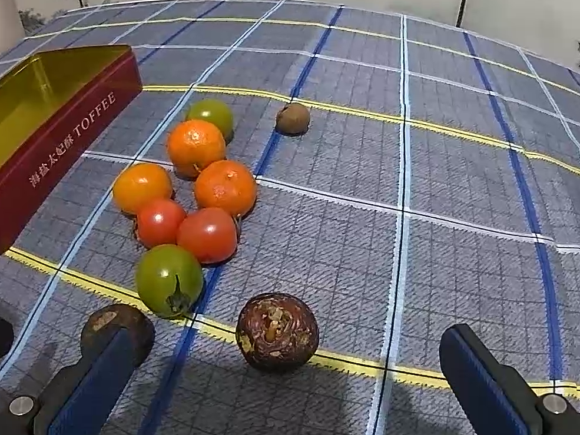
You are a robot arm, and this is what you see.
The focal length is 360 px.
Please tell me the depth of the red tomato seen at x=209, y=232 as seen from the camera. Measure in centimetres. 19 centimetres.
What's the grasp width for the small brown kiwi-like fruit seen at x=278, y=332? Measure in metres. Around 0.04 metres across.
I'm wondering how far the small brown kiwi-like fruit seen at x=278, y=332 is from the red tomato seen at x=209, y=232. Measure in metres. My estimate is 0.07 metres.
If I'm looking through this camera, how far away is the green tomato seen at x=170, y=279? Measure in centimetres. About 17 centimetres.
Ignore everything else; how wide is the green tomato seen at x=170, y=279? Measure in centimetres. About 3 centimetres, judging by the image.
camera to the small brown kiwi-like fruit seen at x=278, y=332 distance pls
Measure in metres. Maybe 0.16 metres.
